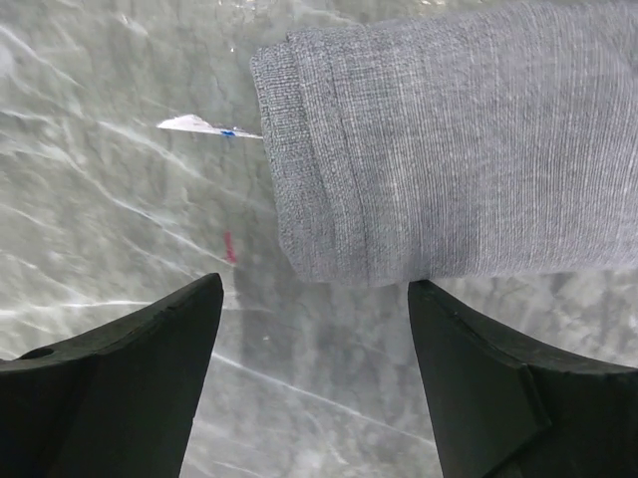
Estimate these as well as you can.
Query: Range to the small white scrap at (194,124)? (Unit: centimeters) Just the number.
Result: 14.1
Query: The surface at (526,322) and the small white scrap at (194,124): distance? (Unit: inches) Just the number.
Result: 6.2
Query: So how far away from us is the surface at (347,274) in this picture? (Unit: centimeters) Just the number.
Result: 13.9
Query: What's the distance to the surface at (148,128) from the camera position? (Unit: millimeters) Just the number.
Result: 142
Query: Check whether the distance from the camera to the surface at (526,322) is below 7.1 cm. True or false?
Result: false
